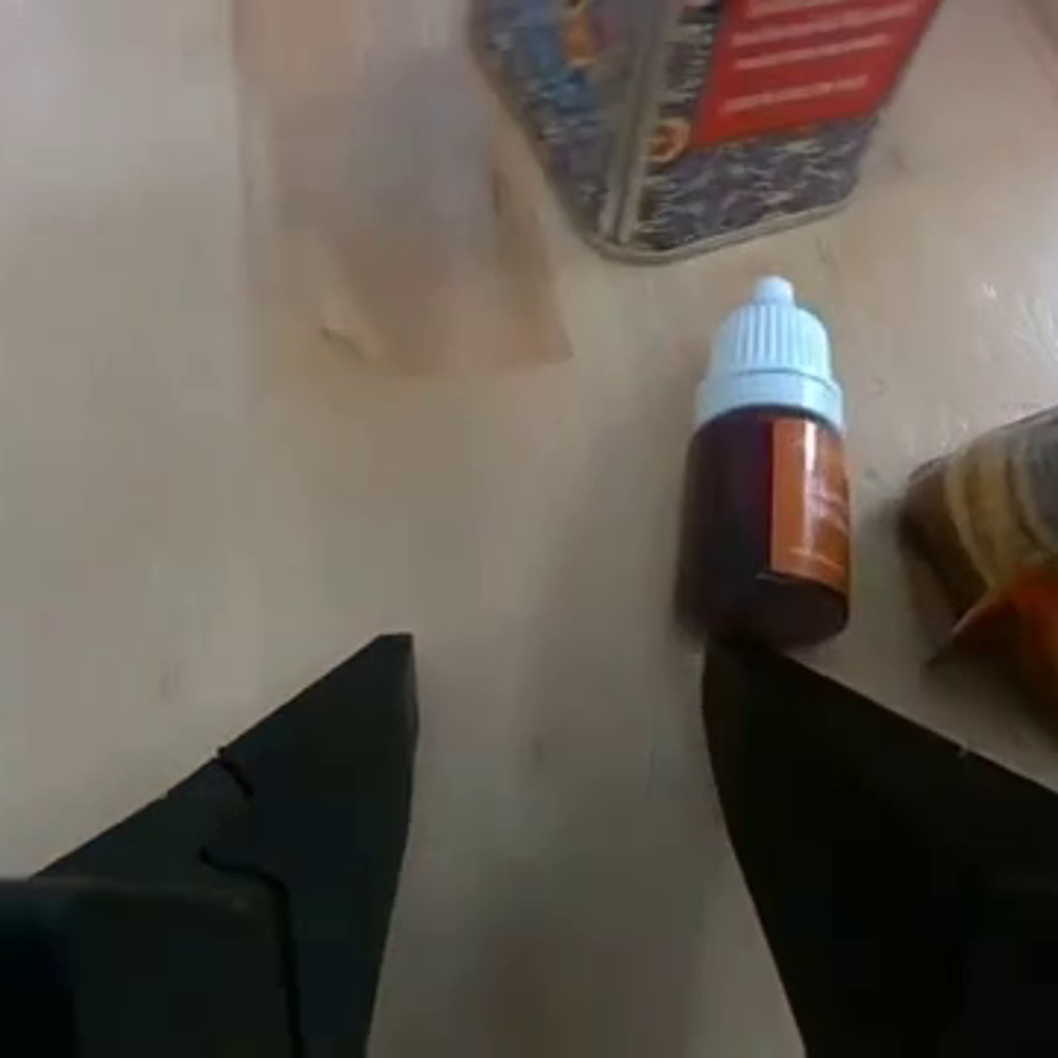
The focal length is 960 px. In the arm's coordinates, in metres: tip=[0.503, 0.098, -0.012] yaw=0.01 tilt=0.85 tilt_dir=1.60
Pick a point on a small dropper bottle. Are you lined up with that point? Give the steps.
Small dropper bottle: pixel (768, 468)
Where the gripper would land if lowered vertically: (584, 688)
Offset right in the image ≈ 0.019 m
Offset up in the image ≈ 0.018 m
Image right, in the arm's axes = (cos(yaw), sin(yaw)) = (cos(0.01), sin(0.01)) = (1.000, 0.010)
Image up, in the arm's axes = (-sin(yaw), cos(yaw)) = (-0.010, 1.000)
Move = offset right × image right + offset up × image up = 0.019 × (1.000, 0.010) + 0.018 × (-0.010, 1.000) = (0.019, 0.018) m
Target = tip + move = (0.503, 0.098) + (0.019, 0.018) = (0.522, 0.116) m
Distance to move = √(0.019² + 0.018²) = 0.026 m
Lined up (within 0.02 m)? 0.026 ≥ 0.02, so no
